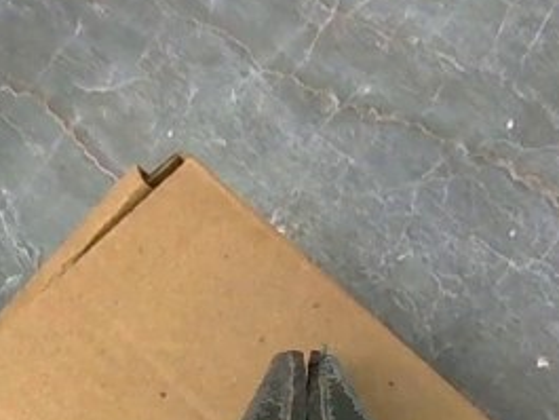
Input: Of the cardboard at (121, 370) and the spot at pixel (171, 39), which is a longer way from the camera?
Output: The spot at pixel (171, 39) is deeper.
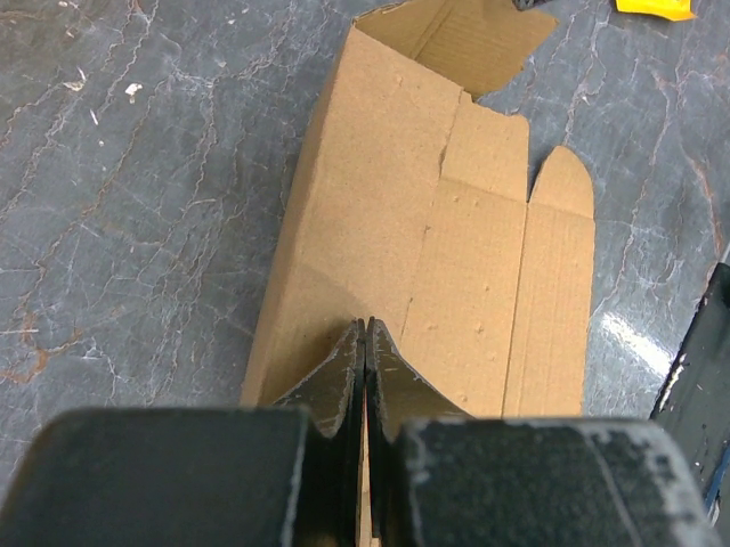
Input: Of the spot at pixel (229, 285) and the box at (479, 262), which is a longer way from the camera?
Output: The box at (479, 262) is deeper.
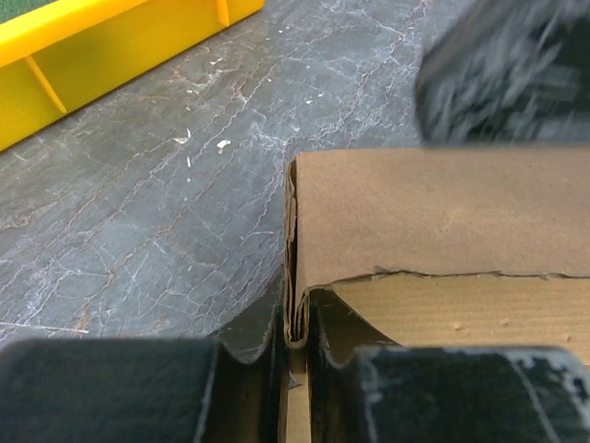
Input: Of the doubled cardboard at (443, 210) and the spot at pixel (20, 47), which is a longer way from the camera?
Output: The spot at pixel (20, 47) is deeper.
